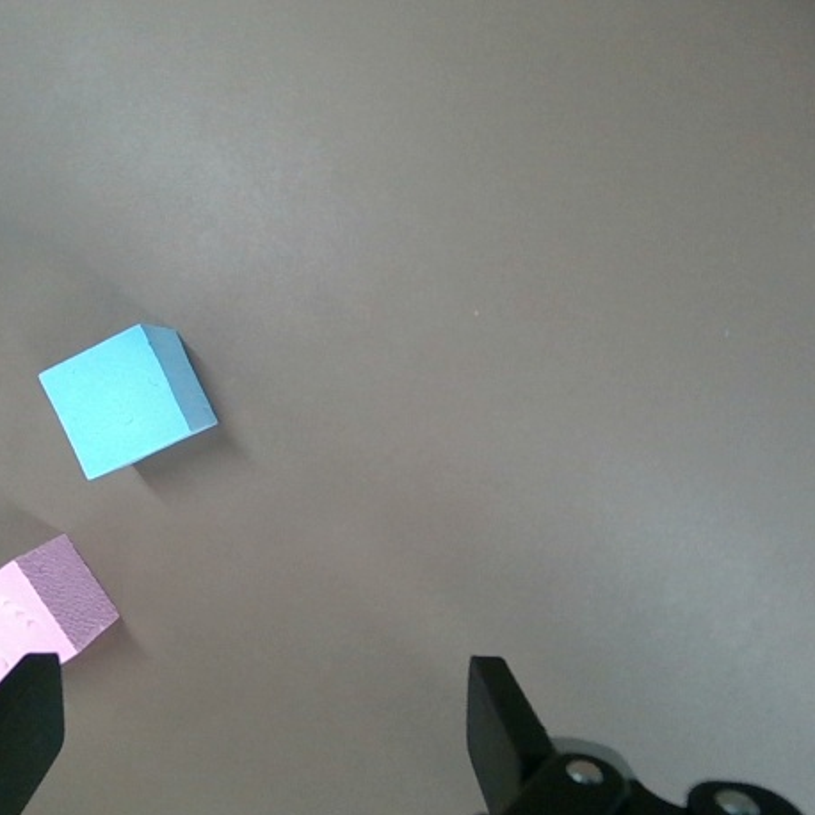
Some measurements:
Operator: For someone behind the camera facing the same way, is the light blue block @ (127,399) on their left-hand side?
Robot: yes
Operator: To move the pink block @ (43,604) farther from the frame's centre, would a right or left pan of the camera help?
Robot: right
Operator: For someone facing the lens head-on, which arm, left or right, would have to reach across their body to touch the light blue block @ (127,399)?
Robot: left
